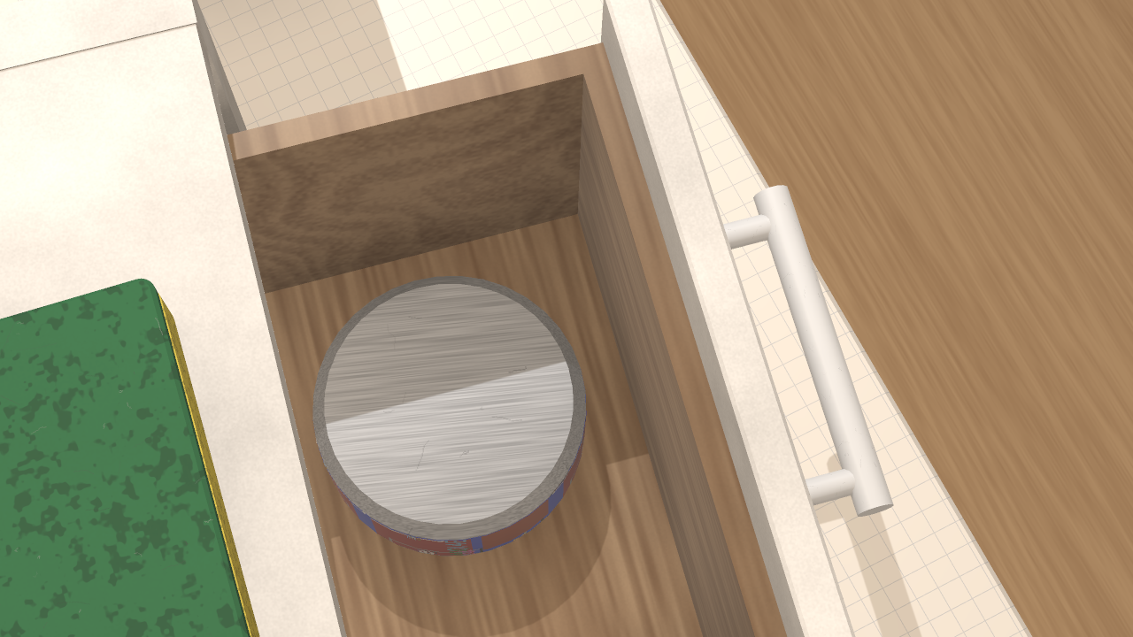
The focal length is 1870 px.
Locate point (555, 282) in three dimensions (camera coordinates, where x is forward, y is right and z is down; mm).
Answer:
(627, -4, -12)

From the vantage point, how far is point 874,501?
53.0 cm

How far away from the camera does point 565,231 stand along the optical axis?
0.633 metres

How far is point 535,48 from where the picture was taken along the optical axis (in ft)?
2.219

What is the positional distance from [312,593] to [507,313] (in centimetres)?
16.8

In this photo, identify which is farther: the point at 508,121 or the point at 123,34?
the point at 508,121

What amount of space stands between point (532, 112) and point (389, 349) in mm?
91

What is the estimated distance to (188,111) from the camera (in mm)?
474

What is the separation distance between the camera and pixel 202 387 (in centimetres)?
45.2

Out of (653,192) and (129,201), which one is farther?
(653,192)

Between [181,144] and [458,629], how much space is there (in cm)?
19.6

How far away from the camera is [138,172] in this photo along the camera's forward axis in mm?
469

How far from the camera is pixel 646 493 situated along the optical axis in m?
0.605

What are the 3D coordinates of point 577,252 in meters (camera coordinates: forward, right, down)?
(0.630, 0.004, -0.022)

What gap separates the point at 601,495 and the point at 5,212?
22.2 cm

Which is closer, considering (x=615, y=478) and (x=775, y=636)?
(x=775, y=636)

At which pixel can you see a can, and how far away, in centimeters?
(450, 415), 57.7 centimeters

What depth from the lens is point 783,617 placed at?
479 mm
